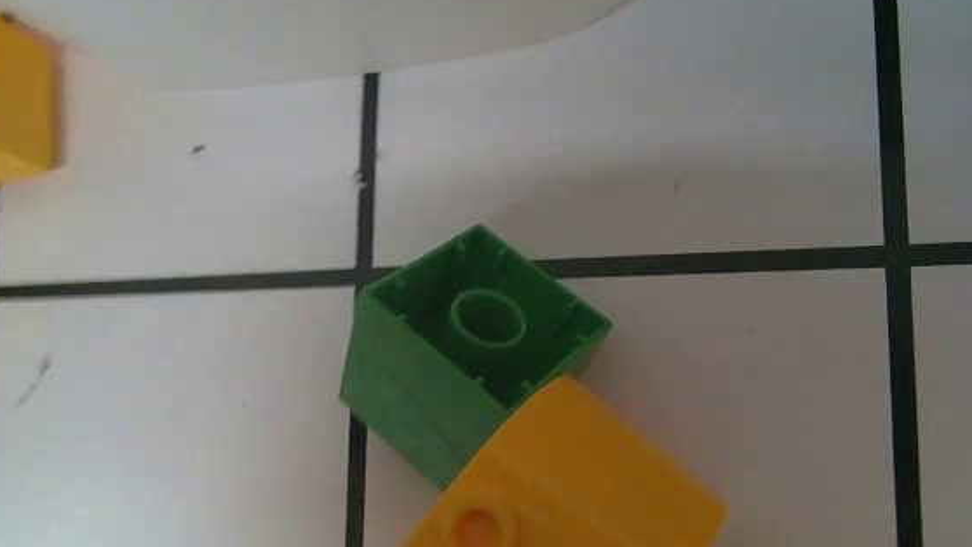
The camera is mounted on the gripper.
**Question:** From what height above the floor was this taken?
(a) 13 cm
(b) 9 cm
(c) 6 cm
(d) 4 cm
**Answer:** (a) 13 cm

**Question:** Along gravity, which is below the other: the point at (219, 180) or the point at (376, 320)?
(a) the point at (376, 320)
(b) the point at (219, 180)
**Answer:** (b) the point at (219, 180)

